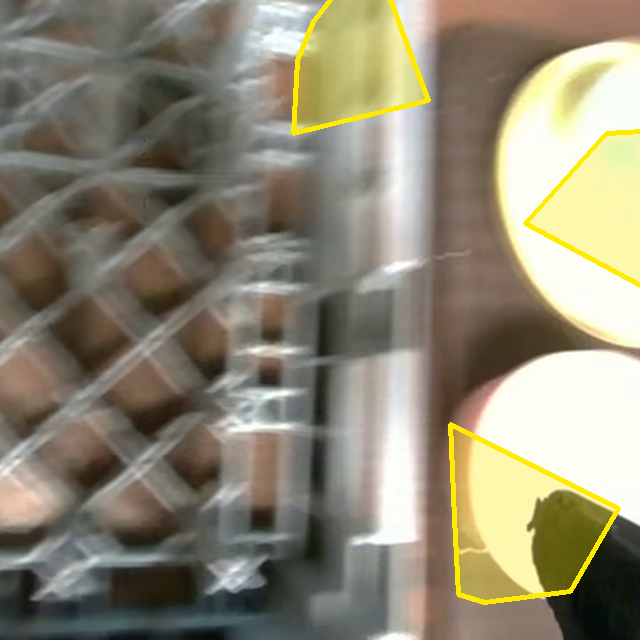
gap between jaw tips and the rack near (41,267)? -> 21.3 cm
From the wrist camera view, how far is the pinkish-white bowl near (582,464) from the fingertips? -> 25.2 cm
